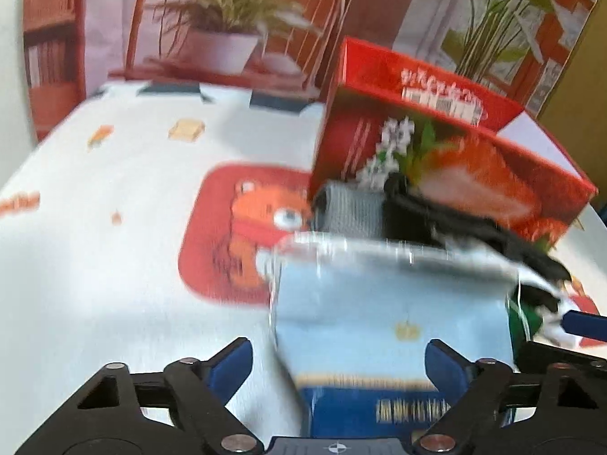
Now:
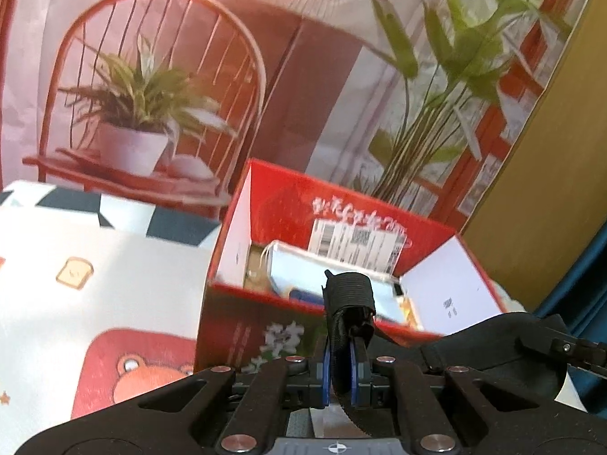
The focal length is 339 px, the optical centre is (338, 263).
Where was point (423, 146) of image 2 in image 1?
[490, 46]
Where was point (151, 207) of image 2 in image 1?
[249, 90]
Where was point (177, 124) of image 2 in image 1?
[266, 26]
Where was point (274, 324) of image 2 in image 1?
[390, 120]
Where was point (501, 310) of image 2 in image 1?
[569, 161]
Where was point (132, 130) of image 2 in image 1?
[222, 34]
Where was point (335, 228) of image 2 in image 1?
[421, 97]
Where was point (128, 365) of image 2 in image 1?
[245, 186]
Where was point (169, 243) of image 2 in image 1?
[272, 109]
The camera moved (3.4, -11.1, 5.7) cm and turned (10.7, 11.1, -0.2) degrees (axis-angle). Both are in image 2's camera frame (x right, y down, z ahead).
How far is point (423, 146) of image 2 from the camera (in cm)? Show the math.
Same point in image 1: (490, 46)
Lens distortion: too large to triangulate
Depth by eye ≈ 60.6 cm
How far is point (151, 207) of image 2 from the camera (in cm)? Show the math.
Same point in image 1: (249, 90)
Lens distortion: too large to triangulate
Depth by eye ≈ 44.8 cm
